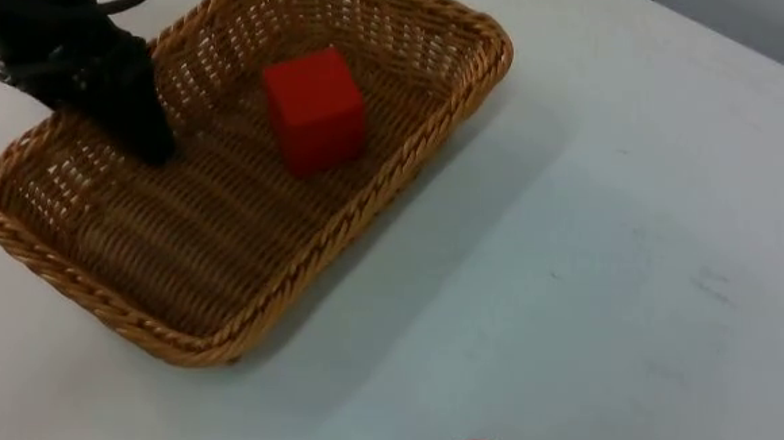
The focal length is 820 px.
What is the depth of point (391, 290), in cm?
48.9
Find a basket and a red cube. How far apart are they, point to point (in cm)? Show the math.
Basket: at (187, 254), depth ~ 48.7 cm
Red cube: at (314, 93), depth ~ 47.6 cm
Gap across the image ~ 11.9 cm
Depth gap = 48.7 - 47.6 = 1.1 cm
Straight-line distance = sqrt(gap across the image**2 + depth gap**2) = sqrt(11.9**2 + 1.1**2) = 12.0 cm
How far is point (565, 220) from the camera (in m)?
0.512
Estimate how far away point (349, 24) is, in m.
0.565
